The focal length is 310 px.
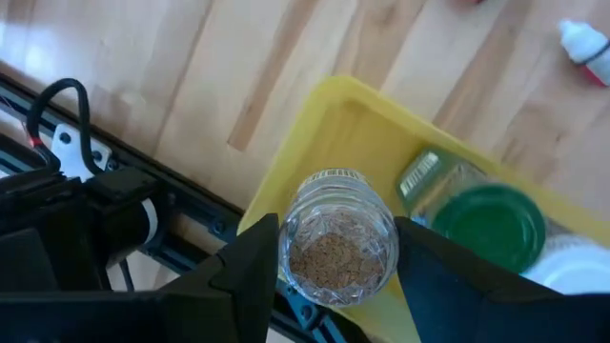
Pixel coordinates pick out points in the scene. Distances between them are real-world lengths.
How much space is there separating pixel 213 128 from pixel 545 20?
0.803ft

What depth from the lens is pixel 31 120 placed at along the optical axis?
23.4cm

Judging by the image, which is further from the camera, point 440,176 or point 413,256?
point 440,176

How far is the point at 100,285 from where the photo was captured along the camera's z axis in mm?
167

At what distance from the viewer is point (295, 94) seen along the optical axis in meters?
0.23

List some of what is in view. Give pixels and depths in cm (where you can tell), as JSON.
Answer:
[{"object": "clear jar", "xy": [341, 250]}, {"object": "yellow bin", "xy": [315, 133], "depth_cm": 23.6}]

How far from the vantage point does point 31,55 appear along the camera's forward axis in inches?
10.47

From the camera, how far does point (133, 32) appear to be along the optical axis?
24.5cm

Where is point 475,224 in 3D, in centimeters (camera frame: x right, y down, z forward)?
(7.0, 2.1, 12.8)

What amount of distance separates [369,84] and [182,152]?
163 mm

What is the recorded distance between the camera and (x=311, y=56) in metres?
0.23

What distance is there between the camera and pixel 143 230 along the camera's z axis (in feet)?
0.75

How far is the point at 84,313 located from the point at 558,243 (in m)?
0.16

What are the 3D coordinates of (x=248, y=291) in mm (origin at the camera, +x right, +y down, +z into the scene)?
(-13, 26, 68)

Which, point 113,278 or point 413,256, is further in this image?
point 113,278

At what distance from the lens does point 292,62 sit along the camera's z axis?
23.0 centimetres

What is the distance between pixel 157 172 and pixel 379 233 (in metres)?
0.22

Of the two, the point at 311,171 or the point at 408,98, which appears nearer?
the point at 408,98
